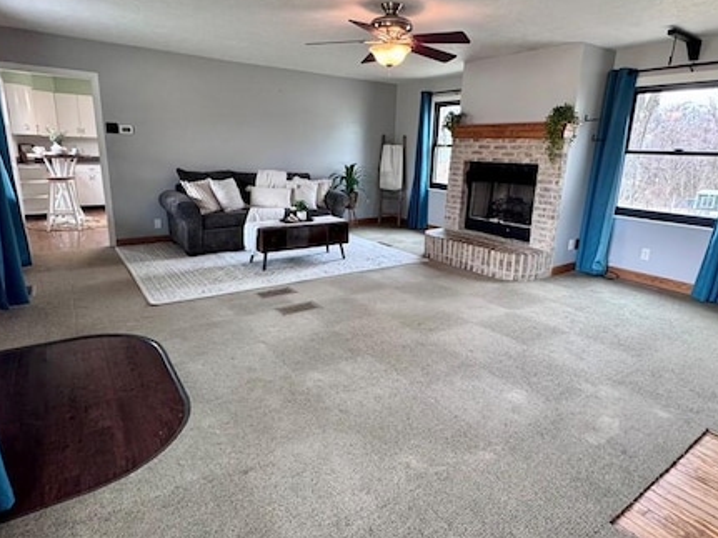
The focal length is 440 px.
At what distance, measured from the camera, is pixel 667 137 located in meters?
4.30

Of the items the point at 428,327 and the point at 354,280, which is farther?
the point at 354,280

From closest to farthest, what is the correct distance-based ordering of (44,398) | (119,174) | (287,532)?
(287,532)
(44,398)
(119,174)

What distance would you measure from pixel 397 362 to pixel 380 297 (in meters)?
1.22

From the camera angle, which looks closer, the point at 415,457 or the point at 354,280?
the point at 415,457

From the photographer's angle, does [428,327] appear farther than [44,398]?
Yes

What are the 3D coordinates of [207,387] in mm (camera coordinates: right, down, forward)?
(-832, 647, 2448)

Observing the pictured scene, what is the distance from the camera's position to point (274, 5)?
11.2ft

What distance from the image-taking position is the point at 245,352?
2.86m

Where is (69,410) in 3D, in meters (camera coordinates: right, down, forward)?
(-1.45, 0.70, 2.24)

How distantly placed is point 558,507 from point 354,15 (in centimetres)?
367

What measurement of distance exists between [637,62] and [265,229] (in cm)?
413

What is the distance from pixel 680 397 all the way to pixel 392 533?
193 cm

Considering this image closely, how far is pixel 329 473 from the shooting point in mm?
1849

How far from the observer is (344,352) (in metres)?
2.90

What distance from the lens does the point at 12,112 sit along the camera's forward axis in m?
6.56

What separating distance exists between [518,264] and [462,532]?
3.35 meters

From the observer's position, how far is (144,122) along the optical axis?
17.8ft

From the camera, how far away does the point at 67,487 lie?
1.75 metres

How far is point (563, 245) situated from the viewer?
485cm

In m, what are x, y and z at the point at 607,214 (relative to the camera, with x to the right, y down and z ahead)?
(2.67, -0.60, 4.62)

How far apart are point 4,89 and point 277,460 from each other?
740cm

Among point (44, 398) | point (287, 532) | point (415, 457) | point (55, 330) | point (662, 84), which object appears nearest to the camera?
point (287, 532)
